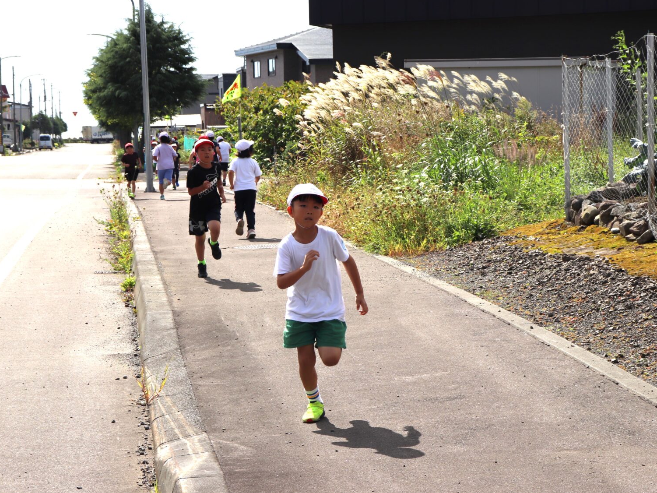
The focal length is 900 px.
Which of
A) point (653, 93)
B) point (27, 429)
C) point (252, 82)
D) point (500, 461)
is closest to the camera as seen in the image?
point (500, 461)

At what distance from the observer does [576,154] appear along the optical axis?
12840 mm

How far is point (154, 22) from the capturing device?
4683 cm

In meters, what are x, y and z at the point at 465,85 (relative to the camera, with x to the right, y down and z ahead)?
(2.64, -3.10, 17.32)

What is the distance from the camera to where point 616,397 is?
5.20 metres

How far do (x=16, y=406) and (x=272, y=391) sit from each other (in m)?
1.61

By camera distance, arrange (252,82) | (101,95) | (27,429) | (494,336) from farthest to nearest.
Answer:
(252,82)
(101,95)
(494,336)
(27,429)

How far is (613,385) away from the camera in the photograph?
5438mm

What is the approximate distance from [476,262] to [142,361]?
4243 millimetres

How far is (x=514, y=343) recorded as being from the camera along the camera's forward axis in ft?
21.4

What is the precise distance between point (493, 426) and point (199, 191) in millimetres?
5979

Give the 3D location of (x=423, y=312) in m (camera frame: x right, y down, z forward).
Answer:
(0.82, 0.57, 7.69)

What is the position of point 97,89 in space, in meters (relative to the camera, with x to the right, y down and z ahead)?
(-12.28, -8.34, 48.03)

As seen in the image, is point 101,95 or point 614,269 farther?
point 101,95

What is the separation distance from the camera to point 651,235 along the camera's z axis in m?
8.61

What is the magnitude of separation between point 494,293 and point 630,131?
528cm

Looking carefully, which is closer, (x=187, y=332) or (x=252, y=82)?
(x=187, y=332)

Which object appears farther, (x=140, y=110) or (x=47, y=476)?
(x=140, y=110)

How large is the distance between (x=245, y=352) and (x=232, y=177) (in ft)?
20.7

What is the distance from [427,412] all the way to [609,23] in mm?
30741

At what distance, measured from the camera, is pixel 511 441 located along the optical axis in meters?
4.55

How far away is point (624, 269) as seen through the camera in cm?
777

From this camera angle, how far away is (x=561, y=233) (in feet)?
32.4
